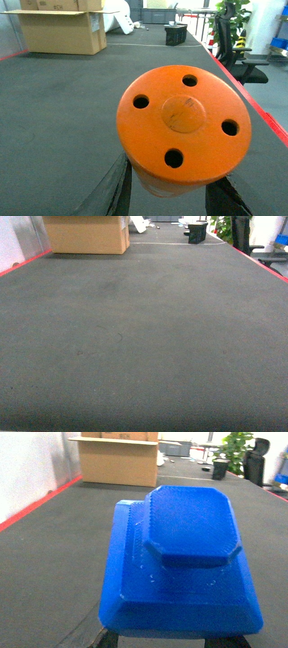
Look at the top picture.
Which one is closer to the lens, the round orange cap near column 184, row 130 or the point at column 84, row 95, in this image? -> the round orange cap near column 184, row 130
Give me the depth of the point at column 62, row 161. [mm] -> 396mm
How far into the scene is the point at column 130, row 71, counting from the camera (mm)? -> 917mm
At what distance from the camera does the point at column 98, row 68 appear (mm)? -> 941mm
